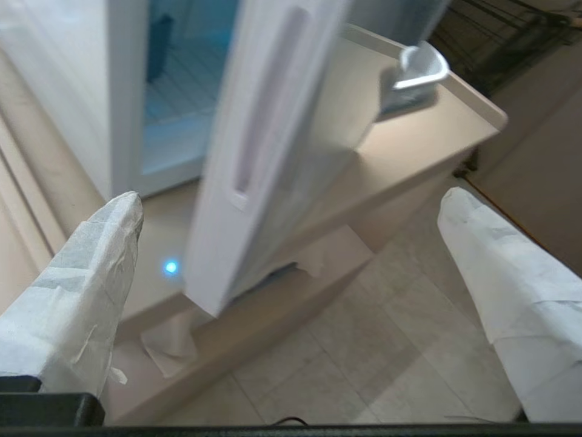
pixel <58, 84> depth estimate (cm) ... 38
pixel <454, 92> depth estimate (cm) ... 90
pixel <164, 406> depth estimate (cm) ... 84
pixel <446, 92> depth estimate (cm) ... 90
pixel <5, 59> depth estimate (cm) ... 51
